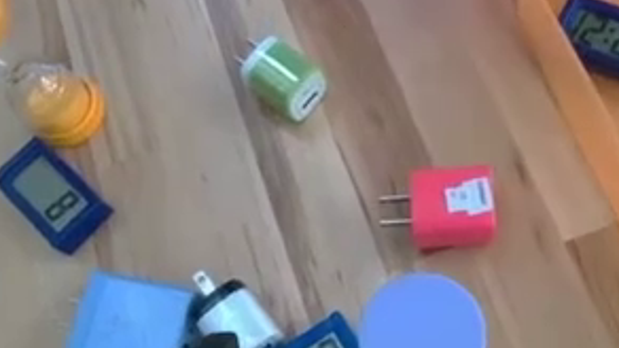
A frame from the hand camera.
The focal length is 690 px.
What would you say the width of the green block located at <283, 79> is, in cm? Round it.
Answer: Best guess: 4cm.
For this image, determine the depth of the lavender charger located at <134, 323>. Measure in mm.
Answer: It's about 326mm away.
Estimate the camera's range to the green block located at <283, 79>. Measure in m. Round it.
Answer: That's 0.36m.
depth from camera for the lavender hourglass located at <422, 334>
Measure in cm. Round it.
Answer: Approximately 24cm.
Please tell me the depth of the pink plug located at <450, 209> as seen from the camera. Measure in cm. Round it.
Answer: Close to 32cm.
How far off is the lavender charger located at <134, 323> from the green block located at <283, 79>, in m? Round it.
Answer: I get 0.14m.
